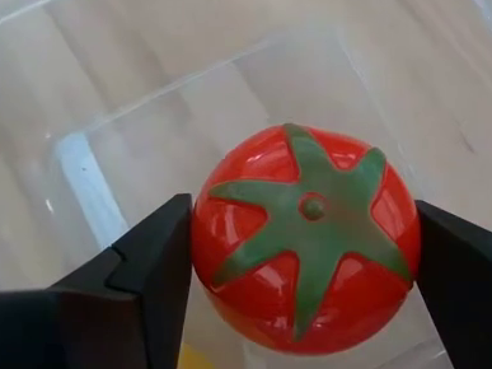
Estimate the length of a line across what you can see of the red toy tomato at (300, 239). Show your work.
Actual span ≈ 4.9 cm
Edge pixels: (194, 219), (417, 263)
Apparent span = √((417 − 194)² + (263 − 219)²) = 227 px
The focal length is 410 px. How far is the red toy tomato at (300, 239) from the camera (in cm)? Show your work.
Depth = focal length × actual span ÷ apparent span = 410 × 4.9 ÷ 227 = 8.9 cm
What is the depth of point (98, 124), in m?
0.153
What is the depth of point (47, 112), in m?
0.153
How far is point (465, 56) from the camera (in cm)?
15.4
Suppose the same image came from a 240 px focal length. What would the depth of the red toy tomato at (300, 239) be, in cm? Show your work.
Depth = focal length × actual span ÷ apparent span = 240 × 4.9 ÷ 227 = 5.2 cm
